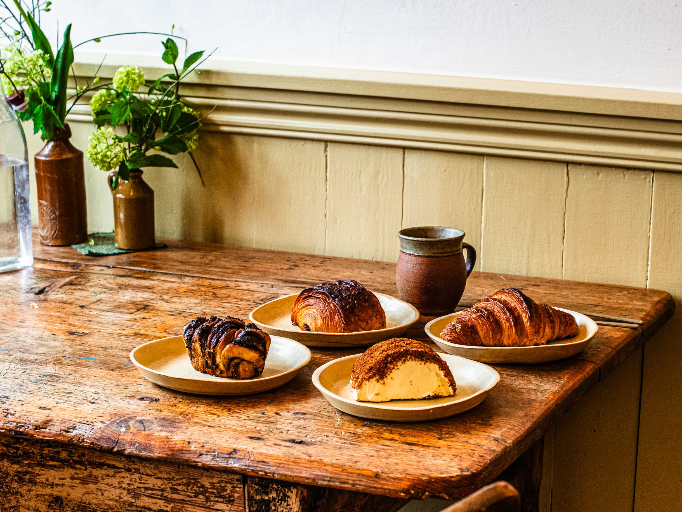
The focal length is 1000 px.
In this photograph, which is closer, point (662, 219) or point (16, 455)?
point (16, 455)

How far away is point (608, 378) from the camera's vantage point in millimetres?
1502

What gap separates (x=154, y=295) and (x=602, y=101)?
68 cm

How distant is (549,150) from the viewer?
1.47 m

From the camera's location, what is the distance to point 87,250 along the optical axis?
163 cm

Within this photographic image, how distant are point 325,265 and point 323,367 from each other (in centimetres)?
55

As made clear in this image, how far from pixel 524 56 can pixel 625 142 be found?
0.65 feet

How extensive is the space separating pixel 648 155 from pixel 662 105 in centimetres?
7

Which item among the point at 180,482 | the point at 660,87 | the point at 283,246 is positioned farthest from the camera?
the point at 283,246

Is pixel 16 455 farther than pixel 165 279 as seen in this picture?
No

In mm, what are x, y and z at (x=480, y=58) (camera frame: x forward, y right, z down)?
(1521, 211, -296)

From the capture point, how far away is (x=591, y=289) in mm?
1438

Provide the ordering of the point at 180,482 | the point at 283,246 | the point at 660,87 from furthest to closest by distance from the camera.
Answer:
the point at 283,246
the point at 660,87
the point at 180,482

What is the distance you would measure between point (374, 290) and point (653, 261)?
0.41 metres

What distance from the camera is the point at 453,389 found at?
1.00 meters

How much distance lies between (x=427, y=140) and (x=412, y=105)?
2.3 inches

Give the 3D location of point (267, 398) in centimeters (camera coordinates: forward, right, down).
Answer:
(103, -8, 15)

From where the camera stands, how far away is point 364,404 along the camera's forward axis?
3.15 feet

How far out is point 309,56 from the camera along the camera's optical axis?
1.62 metres

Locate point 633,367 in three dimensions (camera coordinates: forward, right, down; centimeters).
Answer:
(148, 44, 17)

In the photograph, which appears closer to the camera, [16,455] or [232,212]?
[16,455]

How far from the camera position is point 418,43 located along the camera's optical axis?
5.11 ft

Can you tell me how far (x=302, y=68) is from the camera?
159 centimetres
